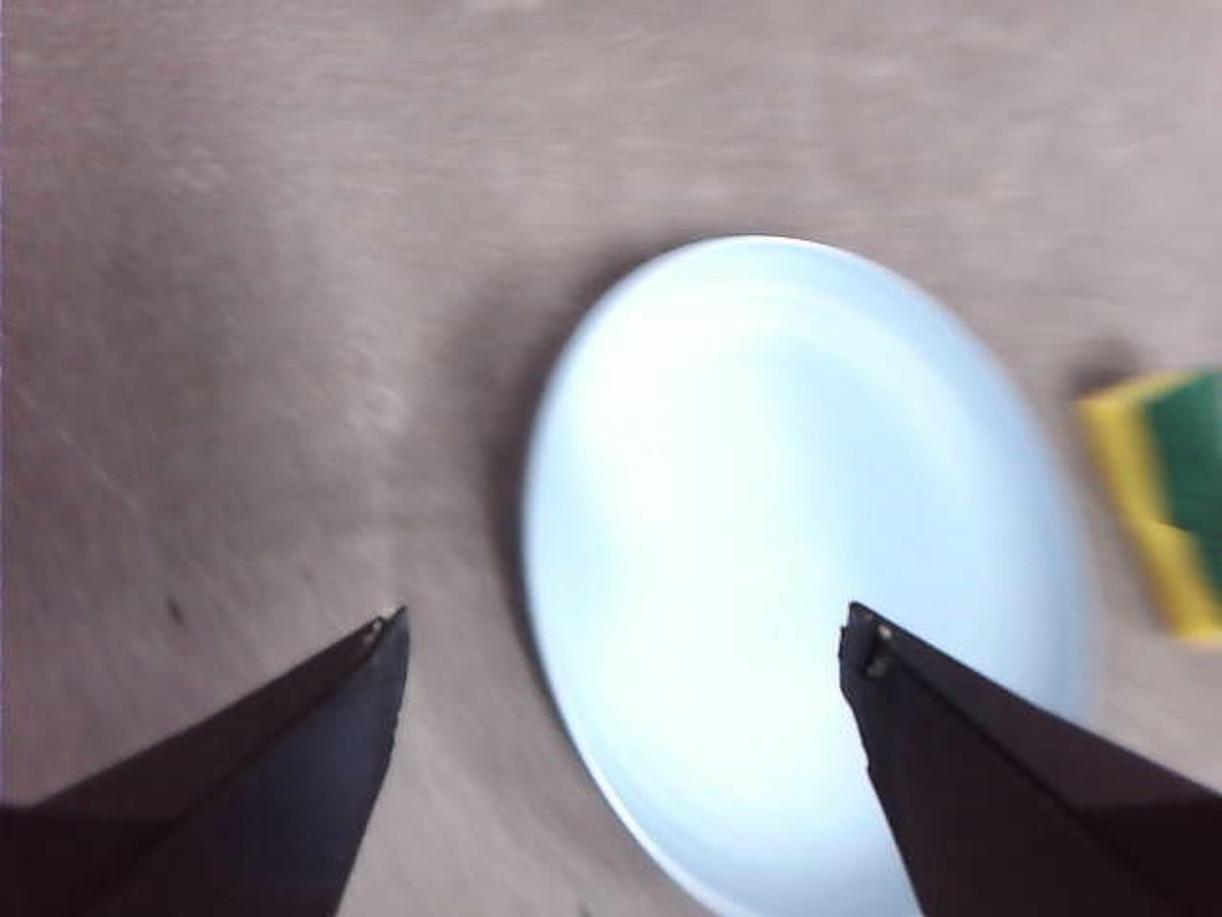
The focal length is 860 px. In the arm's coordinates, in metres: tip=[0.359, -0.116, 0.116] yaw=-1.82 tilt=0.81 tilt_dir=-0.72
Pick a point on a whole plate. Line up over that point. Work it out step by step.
Whole plate: pixel (778, 440)
Where the gripper would land: (448, 691)
Gap right in the image ≈ 0.102 m
Gap up in the image ≈ 0.083 m
Image right, in the arm's axes = (cos(yaw), sin(yaw)) = (cos(-1.82), sin(-1.82)) = (-0.247, -0.969)
Image up, in the arm's axes = (-sin(yaw), cos(yaw)) = (0.969, -0.247)
Move = gap right * image right + gap up * image up = 0.102 * (-0.247, -0.969) + 0.083 * (0.969, -0.247) = (0.055, -0.119) m
Goal = tip + move = (0.359, -0.116) + (0.055, -0.119) = (0.414, -0.235) m
Distance to move = sqrt(0.055^2 + (-0.119)^2) = 0.131 m
Already lined up (within 0.02 m)? 0.131 >= 0.02, so no
